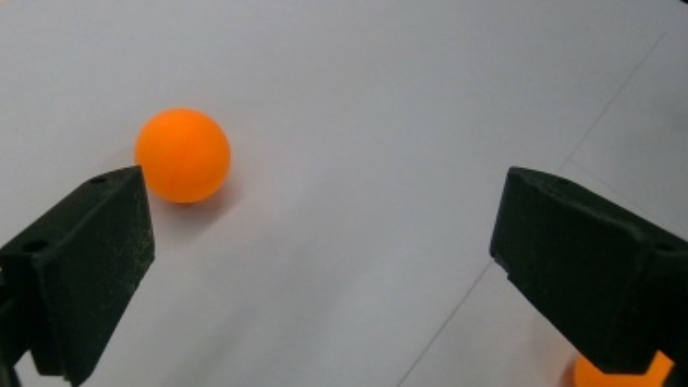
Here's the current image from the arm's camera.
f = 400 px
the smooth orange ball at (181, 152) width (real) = 3.8 cm
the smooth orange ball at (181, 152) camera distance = 15.6 cm
